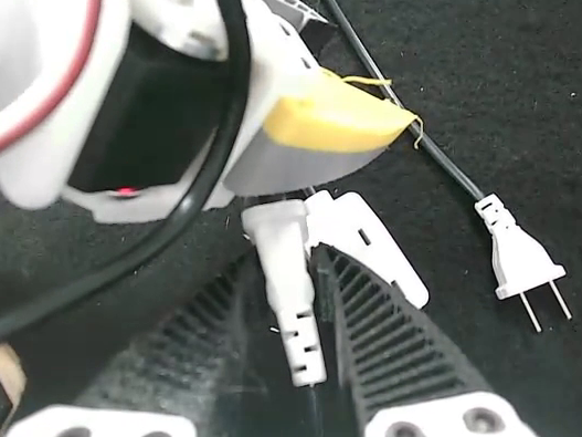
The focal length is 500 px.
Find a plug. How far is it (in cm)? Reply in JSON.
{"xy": [524, 266], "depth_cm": 18.7}
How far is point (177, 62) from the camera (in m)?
0.08
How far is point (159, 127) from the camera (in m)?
0.09
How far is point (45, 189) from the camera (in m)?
0.09
